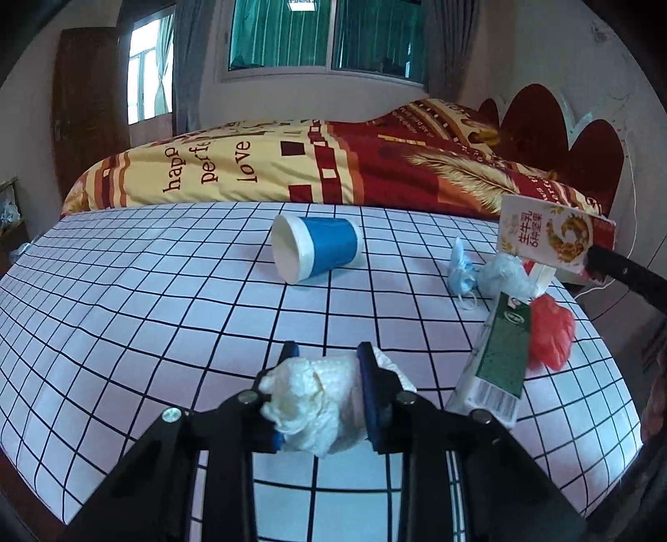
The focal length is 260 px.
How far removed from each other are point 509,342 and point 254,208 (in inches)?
16.49

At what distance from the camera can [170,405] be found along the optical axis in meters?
0.148

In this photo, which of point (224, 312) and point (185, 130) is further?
point (185, 130)

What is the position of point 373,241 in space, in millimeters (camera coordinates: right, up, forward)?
(67, 60, 351)

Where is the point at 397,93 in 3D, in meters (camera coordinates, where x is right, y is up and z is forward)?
(0.529, 1.415, 1.445)

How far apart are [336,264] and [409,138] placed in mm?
740

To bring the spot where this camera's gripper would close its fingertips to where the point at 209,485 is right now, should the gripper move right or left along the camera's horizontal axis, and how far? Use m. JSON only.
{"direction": "left", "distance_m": 0.026}

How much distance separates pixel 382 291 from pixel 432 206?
11.81 inches

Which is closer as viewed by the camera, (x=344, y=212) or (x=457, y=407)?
(x=457, y=407)

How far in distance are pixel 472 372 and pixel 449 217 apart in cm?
40.3

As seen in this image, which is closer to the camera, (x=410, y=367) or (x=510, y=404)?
(x=510, y=404)

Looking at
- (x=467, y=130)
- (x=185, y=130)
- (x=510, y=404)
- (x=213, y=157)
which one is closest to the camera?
(x=510, y=404)

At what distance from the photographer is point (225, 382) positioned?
17.2cm

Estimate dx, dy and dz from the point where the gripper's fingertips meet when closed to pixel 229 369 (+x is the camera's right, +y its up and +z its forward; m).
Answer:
(-0.075, -0.031, 0.050)

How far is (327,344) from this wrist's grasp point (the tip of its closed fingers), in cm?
7.9

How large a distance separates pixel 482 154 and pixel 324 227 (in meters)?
0.971

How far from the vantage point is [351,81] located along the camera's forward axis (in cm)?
141.4

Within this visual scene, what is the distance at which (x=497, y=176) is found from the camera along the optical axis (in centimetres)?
47.6

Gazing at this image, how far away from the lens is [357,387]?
0.317ft

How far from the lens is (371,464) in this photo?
12.9cm

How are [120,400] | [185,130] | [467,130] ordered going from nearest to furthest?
[120,400]
[467,130]
[185,130]

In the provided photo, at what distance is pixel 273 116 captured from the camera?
1560 millimetres

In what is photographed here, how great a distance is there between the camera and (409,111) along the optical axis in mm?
1280

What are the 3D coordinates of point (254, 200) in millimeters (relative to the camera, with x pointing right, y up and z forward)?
(-140, 166, 471)

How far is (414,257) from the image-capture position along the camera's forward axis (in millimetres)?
324

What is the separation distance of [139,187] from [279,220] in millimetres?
463

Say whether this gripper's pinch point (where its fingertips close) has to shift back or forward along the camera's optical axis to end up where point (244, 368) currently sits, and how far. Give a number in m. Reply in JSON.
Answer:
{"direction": "forward", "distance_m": 0.053}
